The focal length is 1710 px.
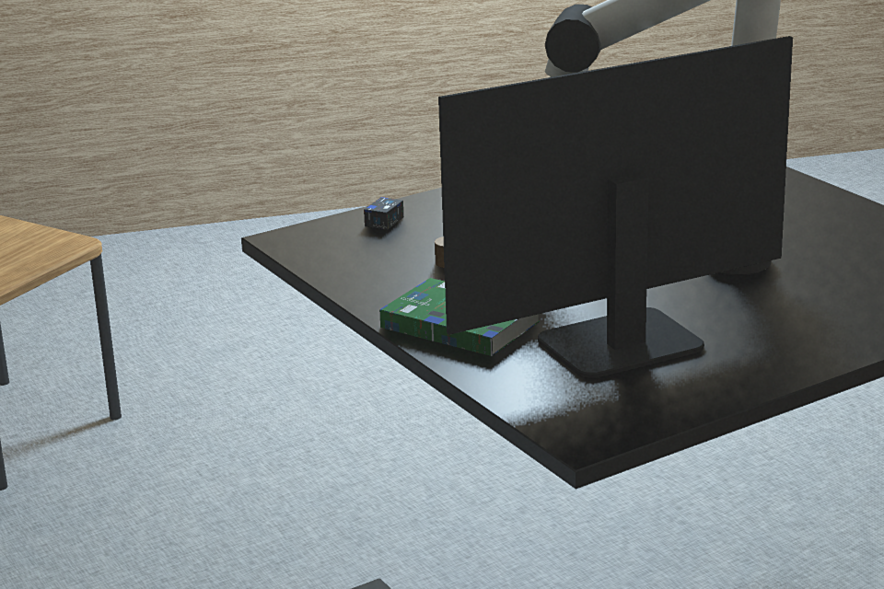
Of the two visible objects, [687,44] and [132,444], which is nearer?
[132,444]

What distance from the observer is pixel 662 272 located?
2626 mm

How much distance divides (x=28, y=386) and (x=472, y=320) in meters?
2.122

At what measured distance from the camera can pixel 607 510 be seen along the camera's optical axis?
3.687m

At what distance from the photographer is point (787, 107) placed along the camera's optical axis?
8.573ft

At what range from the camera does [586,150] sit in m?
2.484

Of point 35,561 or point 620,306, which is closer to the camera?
point 620,306

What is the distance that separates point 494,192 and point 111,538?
1583 mm

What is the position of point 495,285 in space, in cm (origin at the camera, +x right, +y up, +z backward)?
(7.9, 1.3, -250.3)

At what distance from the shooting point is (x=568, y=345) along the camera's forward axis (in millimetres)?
2626

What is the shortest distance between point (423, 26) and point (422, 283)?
2.527 meters

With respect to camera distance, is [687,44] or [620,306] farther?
[687,44]

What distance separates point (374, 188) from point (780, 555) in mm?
2256

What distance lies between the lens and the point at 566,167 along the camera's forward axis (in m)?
2.481

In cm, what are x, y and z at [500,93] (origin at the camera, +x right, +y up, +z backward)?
(8.2, 28.2, -238.9)

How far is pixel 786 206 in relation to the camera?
3152mm

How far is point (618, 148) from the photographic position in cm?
250.7

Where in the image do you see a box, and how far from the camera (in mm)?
(383,213), 3099 mm
